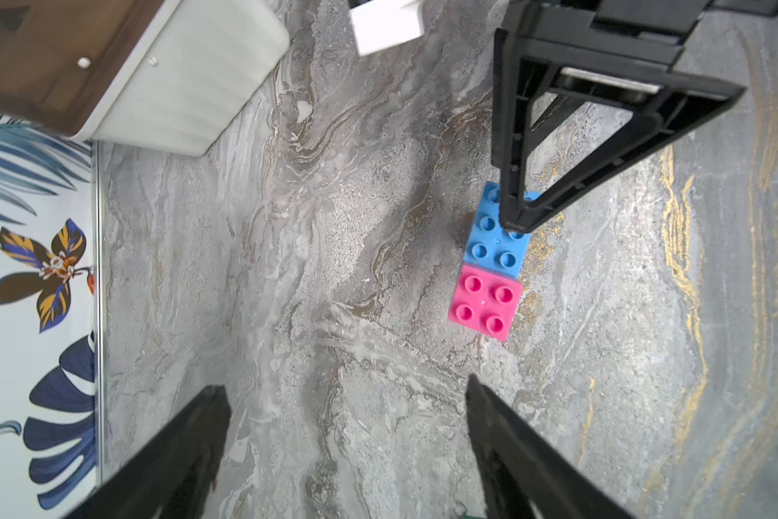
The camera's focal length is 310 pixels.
**How far should the end effector advance along its axis to be level with the blue block (m)? Tell me briefly.**
About 0.087 meters, forward only.

**am i left of the blue block**
yes

